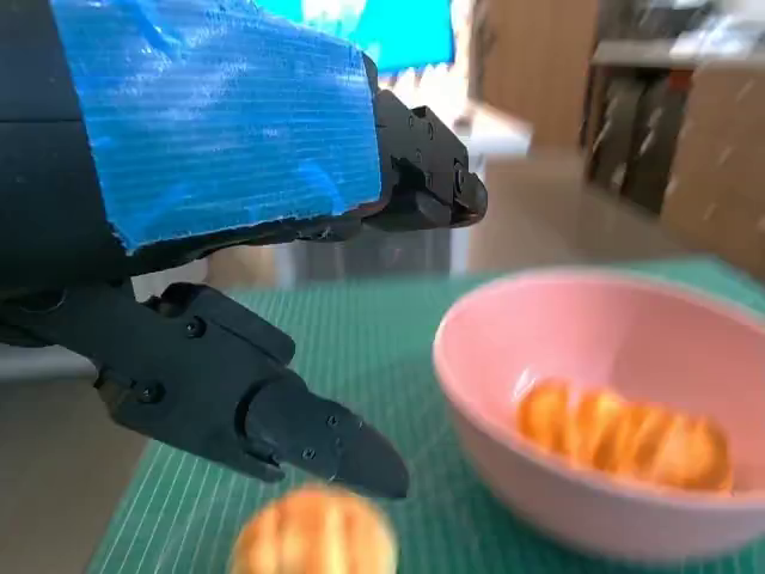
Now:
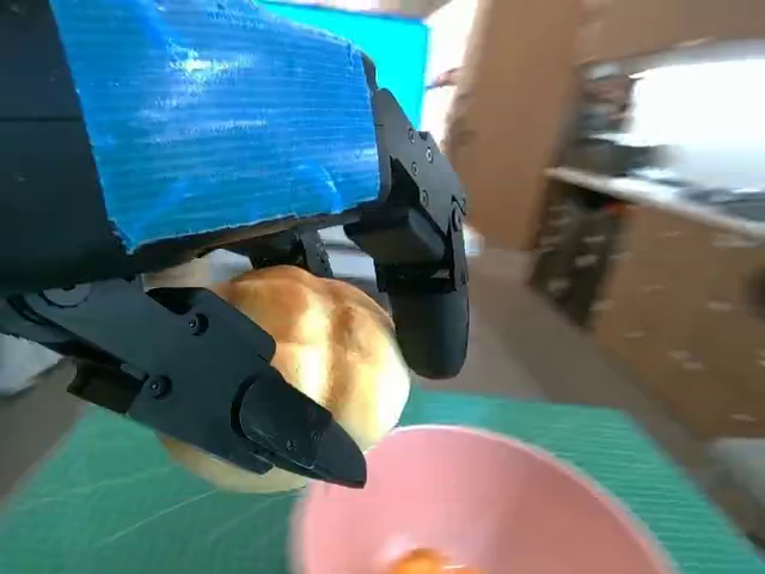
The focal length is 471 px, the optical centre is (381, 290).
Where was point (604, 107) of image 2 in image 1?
out of view
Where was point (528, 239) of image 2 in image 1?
[578, 135]
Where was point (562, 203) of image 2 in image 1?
[609, 88]
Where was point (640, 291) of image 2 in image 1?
[711, 163]
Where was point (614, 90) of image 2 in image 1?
out of view
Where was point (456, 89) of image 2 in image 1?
out of view
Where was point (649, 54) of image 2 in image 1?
out of view
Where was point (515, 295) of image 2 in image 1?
[572, 197]
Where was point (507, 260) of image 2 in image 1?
[558, 162]
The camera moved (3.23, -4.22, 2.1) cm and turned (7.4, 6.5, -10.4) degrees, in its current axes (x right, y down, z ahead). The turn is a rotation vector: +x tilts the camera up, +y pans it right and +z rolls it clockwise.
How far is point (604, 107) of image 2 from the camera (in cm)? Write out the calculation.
In image 1: out of view, so can't triangulate
Depth by eye ≈ 321.5 cm
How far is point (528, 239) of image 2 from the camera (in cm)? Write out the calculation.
In image 1: (578, 135)
Lens distortion: small
Corrected for the turn = (578, 135) rotated by (-7.4, -6.5, 10.4) degrees = (531, 235)
Parallax in y = 235 - 239 = -4 px, too small to triangulate
Depth by eye ≈ 367.1 cm
